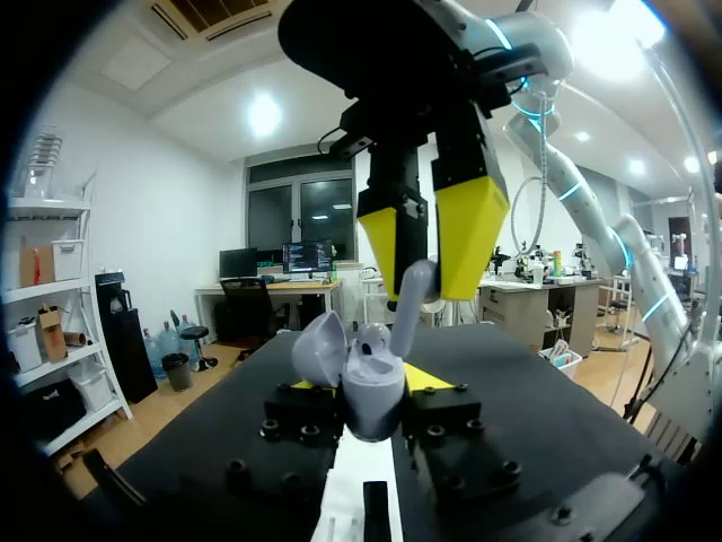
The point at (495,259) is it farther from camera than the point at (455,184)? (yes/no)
yes
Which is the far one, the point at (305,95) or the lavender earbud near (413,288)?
point at (305,95)
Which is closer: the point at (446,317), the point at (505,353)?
point at (505,353)
